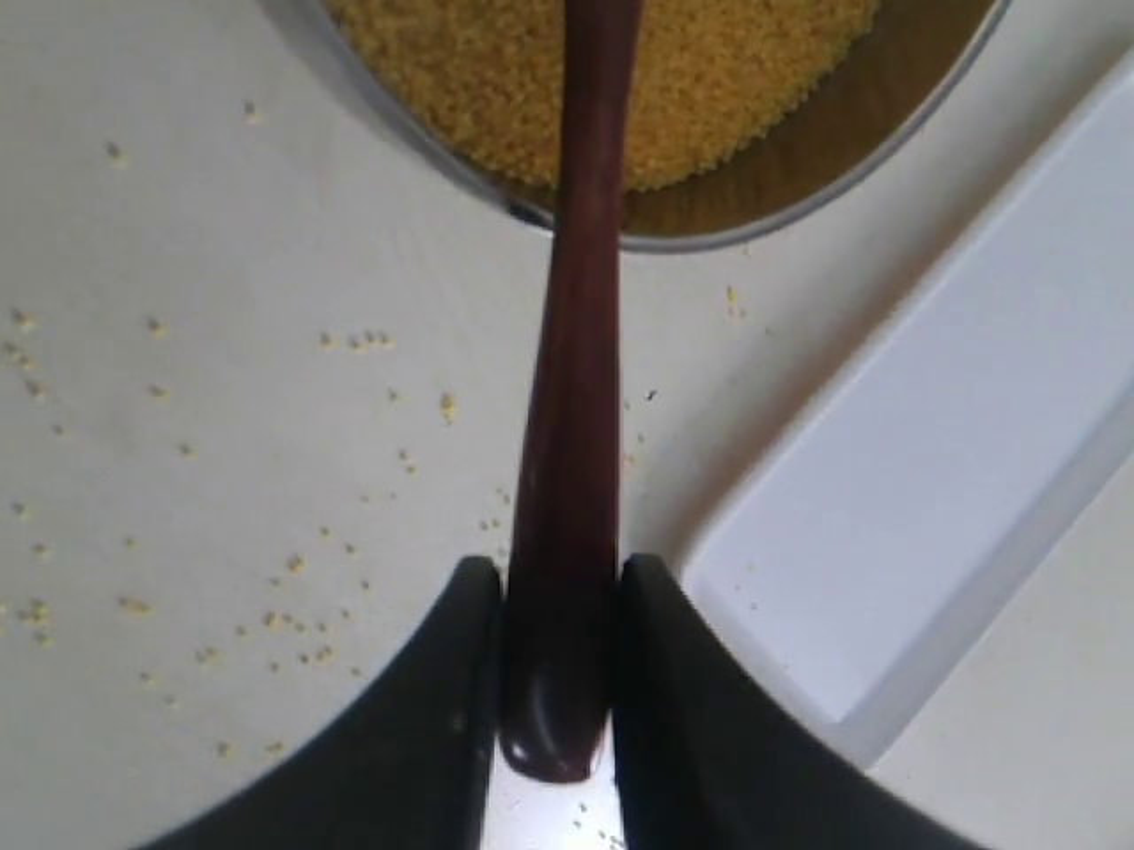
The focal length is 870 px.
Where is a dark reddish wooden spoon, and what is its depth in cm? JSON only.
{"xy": [564, 548], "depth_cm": 10.3}
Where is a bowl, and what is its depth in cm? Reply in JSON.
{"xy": [908, 62], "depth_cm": 14.9}
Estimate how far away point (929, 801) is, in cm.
45.3
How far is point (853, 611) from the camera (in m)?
0.334
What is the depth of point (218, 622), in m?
0.186
